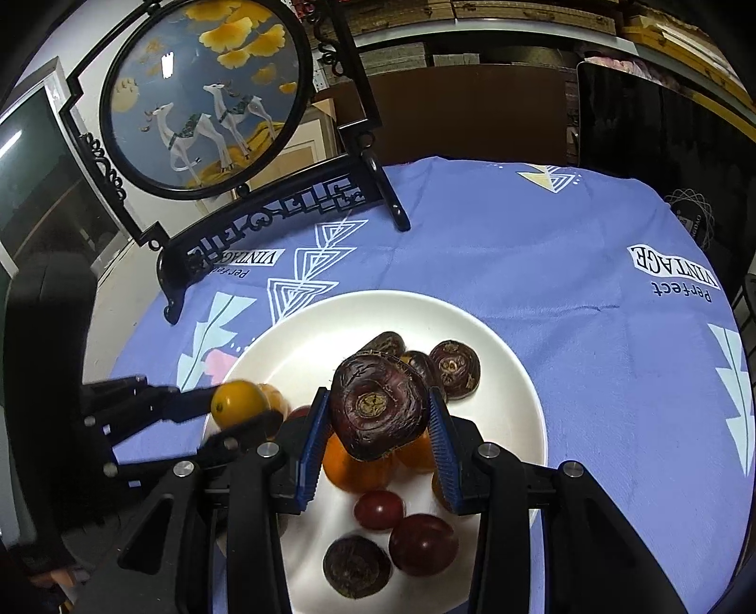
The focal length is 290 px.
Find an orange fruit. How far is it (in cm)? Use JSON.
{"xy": [237, 401], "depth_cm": 14.4}
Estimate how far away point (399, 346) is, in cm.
20.5
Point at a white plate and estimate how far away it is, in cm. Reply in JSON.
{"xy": [297, 357], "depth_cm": 25.0}
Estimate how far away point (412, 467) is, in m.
0.16
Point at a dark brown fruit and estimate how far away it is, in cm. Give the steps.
Pixel: (458, 363)
Opposite edges: (446, 340), (470, 393)
Size in pixels = √((470 - 446)² + (393 - 340)²) = 58 px
Real size ≈ 4.1 cm
Distance from the camera = focal length × real size / size in pixels = 290 × 4.1 / 58 = 20.5 cm
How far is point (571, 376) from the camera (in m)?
0.18
